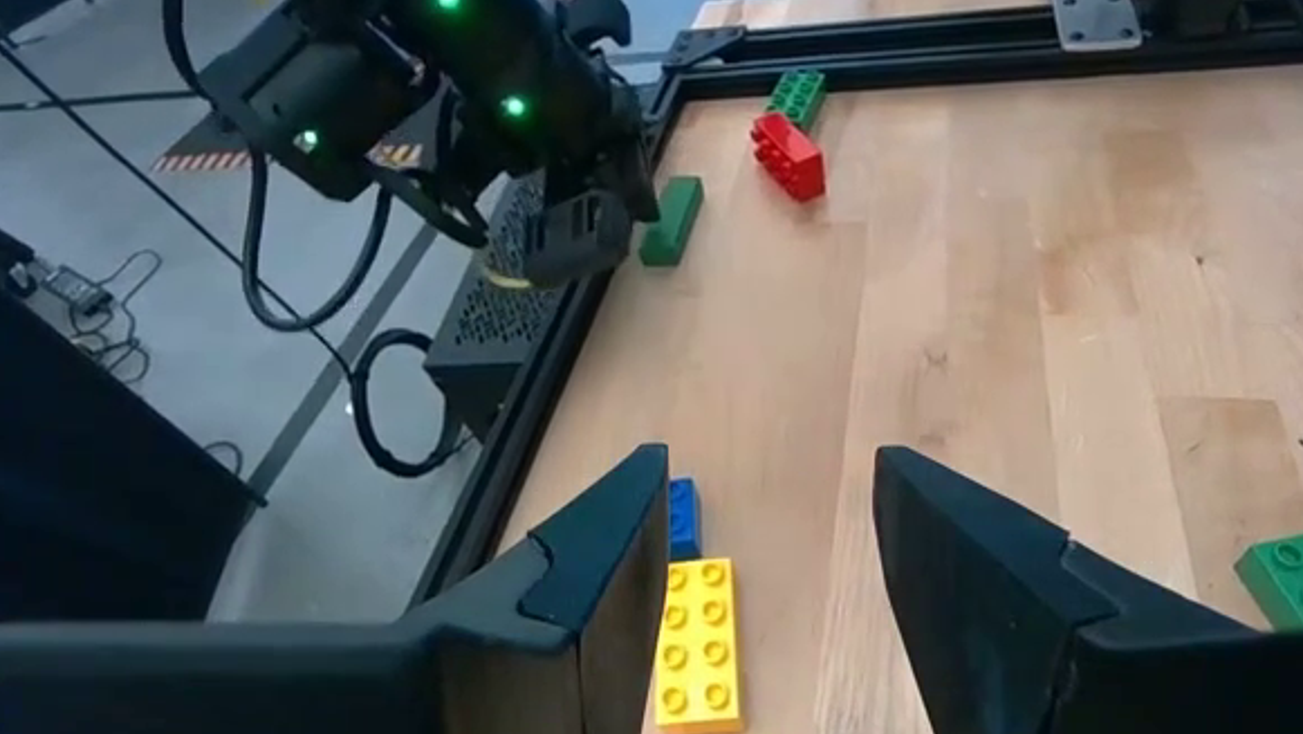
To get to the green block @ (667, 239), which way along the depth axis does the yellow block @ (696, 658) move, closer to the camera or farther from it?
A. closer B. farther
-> B
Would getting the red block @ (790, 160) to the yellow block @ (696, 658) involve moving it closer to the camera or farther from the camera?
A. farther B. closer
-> B
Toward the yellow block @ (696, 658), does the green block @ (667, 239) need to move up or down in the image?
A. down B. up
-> A
